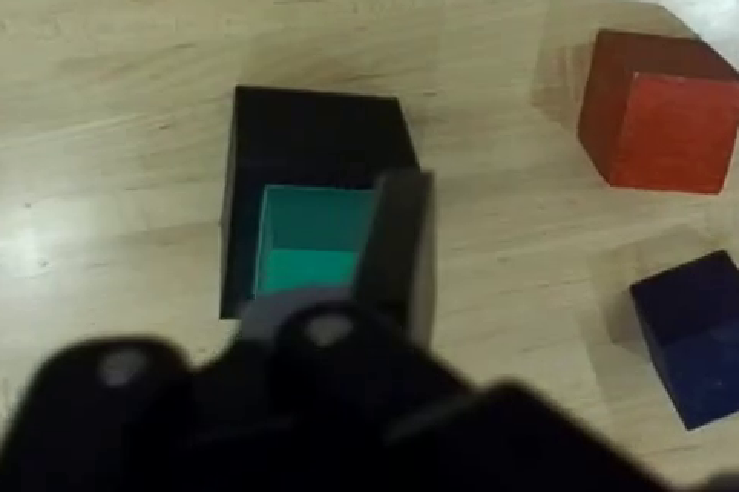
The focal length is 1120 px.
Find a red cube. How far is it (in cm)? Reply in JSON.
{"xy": [676, 123], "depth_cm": 44.0}
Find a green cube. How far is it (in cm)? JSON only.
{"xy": [312, 239], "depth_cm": 37.1}
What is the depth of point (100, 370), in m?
0.103
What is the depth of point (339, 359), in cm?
10.8
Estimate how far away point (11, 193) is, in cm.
44.5
